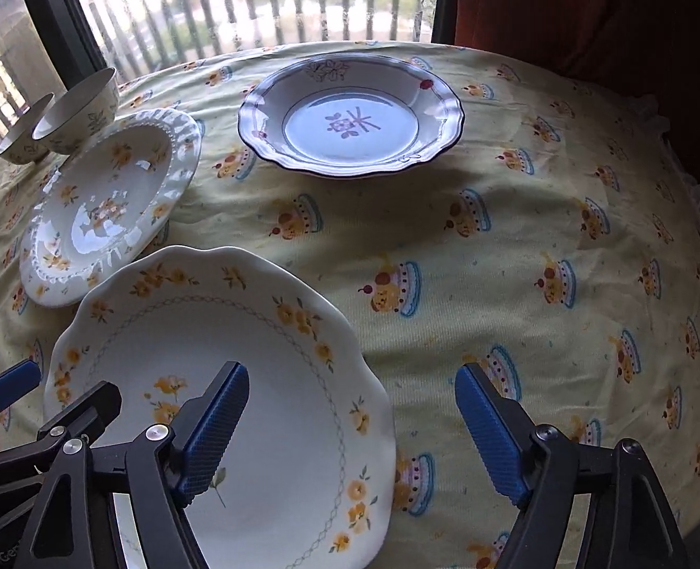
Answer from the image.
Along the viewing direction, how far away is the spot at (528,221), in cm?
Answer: Maybe 21.0 cm.
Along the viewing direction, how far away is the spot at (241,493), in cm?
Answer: Maybe 14.0 cm.
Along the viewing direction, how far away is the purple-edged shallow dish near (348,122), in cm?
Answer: Maybe 25.0 cm.
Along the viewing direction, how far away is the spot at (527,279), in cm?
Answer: Maybe 19.3 cm.
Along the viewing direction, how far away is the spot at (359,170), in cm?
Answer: Maybe 19.0 cm.
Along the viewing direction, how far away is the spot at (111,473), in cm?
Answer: Maybe 5.6 cm.
